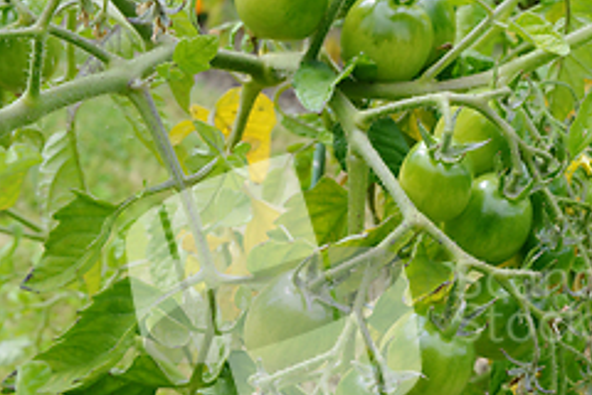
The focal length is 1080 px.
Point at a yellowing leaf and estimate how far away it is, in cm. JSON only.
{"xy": [252, 127], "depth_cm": 70.5}
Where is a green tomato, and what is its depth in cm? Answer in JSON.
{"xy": [430, 364], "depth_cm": 46.3}
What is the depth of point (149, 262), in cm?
49.9
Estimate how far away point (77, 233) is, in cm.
49.1
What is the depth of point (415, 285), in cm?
49.5
